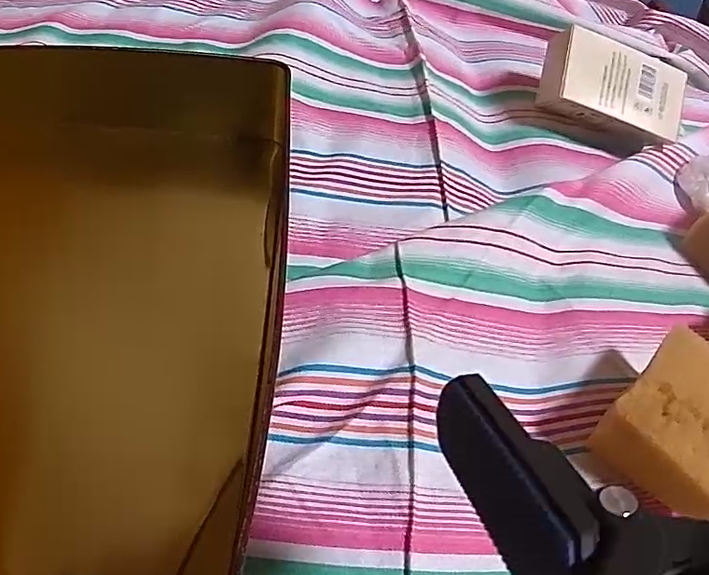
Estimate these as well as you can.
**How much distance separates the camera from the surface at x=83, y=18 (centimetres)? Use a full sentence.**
The estimated depth of the surface at x=83, y=18 from the camera is 36 cm.

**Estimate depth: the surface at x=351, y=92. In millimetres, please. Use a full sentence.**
Along the camera's viewing axis, the surface at x=351, y=92 is 341 mm out.

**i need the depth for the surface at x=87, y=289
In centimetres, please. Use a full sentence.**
The surface at x=87, y=289 is at a depth of 23 cm.

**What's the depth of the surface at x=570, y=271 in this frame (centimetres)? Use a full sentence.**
The z-distance from the camera to the surface at x=570, y=271 is 28 cm.

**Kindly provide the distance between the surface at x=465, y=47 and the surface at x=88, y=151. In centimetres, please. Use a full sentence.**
Going straight from the surface at x=465, y=47 to the surface at x=88, y=151 covers 30 cm.

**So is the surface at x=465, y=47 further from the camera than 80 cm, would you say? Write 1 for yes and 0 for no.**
0

